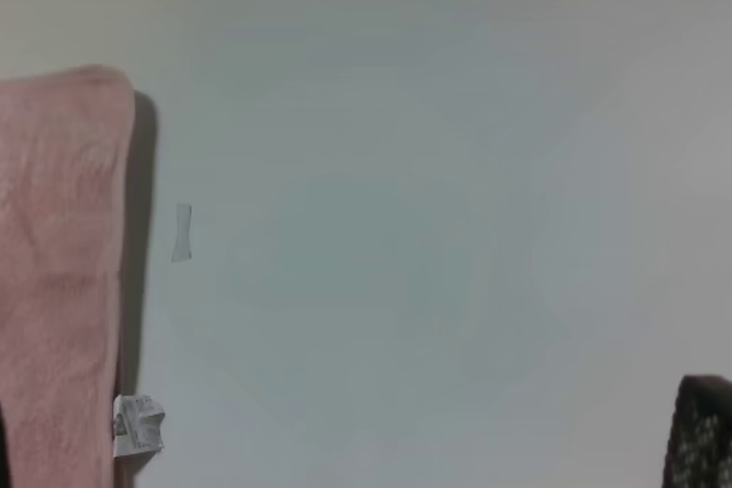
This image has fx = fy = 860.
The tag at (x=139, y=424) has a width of 0.022 m.
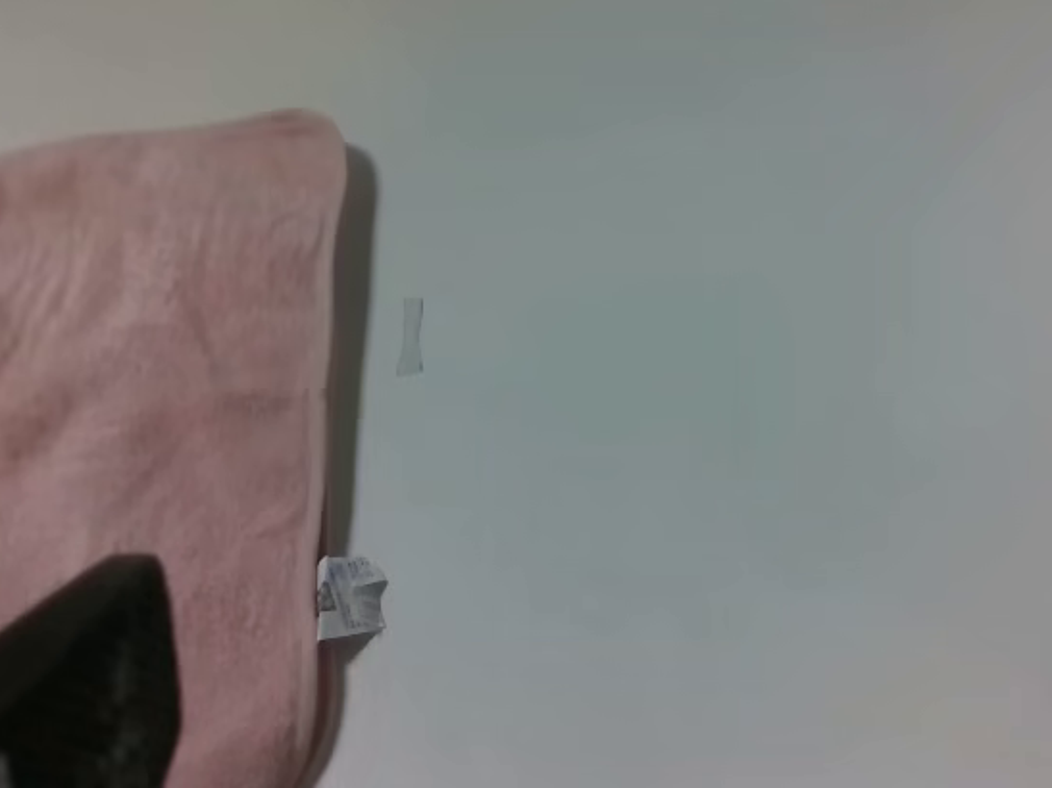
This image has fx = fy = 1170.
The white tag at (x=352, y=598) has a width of 0.022 m.
